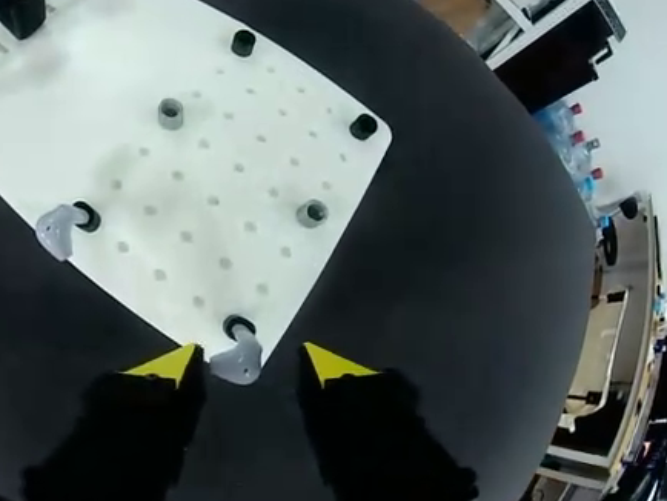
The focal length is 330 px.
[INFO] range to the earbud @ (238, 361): 10.3 centimeters
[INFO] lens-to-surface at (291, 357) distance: 14.8 centimeters
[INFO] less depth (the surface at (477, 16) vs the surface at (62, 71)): the surface at (62, 71)
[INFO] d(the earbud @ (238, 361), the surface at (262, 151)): 9.7 centimeters
